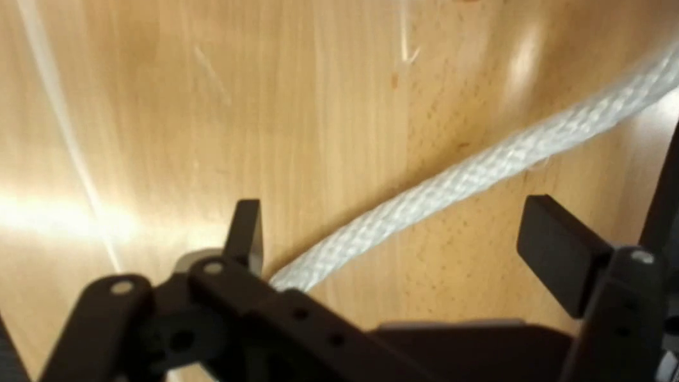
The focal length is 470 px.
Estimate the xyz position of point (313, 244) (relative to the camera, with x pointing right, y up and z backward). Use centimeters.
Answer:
(-1.3, -2.7, -24.0)

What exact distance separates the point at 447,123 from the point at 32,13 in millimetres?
176

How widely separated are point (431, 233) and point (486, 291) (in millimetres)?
60

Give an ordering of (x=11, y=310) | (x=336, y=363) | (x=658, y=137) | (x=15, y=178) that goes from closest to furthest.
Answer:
(x=336, y=363) < (x=15, y=178) < (x=11, y=310) < (x=658, y=137)

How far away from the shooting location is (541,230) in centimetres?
14.8

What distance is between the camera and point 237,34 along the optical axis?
0.619ft

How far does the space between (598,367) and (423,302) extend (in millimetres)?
203

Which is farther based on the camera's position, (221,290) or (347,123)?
(347,123)

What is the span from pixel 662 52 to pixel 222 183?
18.1 cm

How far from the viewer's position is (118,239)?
0.708ft

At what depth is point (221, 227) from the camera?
224 millimetres

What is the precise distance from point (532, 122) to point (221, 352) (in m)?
0.19

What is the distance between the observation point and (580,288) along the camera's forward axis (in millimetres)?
127

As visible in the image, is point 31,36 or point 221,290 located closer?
point 221,290

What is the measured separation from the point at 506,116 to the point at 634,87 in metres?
0.06

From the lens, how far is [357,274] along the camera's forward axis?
0.833 ft

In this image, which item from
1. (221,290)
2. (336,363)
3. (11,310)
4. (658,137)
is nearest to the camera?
(336,363)

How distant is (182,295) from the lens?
10.8 centimetres

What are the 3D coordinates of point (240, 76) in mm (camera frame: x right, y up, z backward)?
(-41, 48, -196)

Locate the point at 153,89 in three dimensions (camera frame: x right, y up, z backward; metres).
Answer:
(-0.076, 0.041, -0.191)

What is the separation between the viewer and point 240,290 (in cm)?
10.0

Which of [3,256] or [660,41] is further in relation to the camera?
[660,41]

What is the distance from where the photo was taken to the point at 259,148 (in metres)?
0.21
